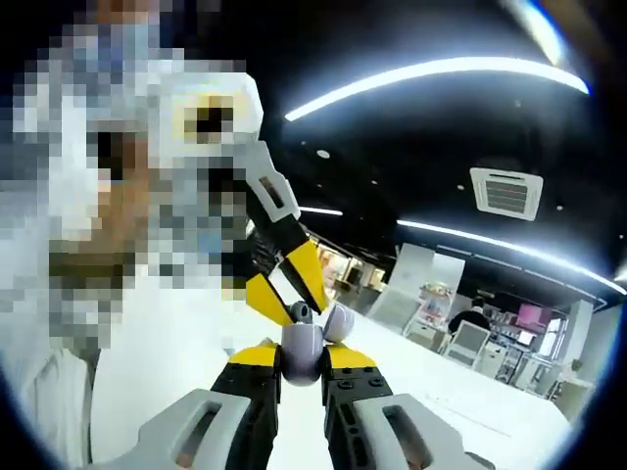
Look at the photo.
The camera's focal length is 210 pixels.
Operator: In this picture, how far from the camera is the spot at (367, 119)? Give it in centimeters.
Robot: 204.7cm.
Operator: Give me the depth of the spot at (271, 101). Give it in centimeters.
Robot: 235.1cm.
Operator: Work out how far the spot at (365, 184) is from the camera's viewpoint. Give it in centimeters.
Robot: 352.1cm.
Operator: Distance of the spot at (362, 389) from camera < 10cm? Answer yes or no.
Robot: Yes.
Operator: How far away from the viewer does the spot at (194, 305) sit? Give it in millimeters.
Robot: 401mm.
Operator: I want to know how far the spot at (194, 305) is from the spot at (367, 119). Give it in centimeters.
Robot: 253.5cm.
